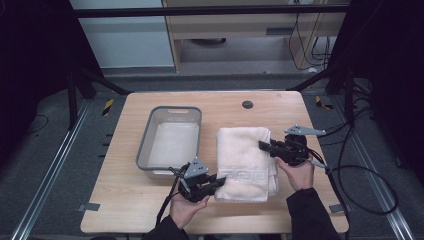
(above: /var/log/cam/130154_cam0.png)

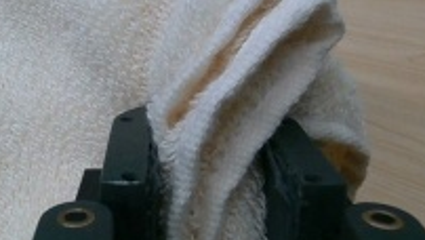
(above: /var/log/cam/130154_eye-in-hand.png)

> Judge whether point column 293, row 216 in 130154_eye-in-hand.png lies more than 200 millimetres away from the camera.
No
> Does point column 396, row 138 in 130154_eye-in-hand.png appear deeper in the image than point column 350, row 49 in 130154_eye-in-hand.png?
No
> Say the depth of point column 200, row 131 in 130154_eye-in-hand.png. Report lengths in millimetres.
76
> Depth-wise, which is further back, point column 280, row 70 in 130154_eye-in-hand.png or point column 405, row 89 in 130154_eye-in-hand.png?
point column 405, row 89 in 130154_eye-in-hand.png
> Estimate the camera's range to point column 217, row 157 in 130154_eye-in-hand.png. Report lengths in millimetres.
79
